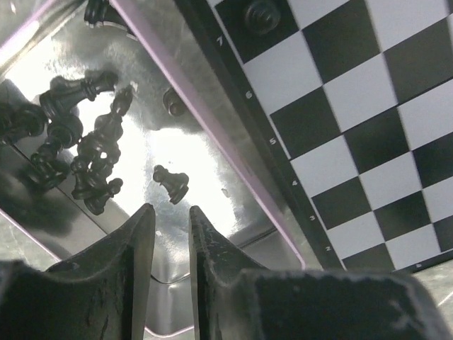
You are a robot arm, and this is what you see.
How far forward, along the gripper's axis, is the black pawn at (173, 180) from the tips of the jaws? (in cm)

4.5 cm

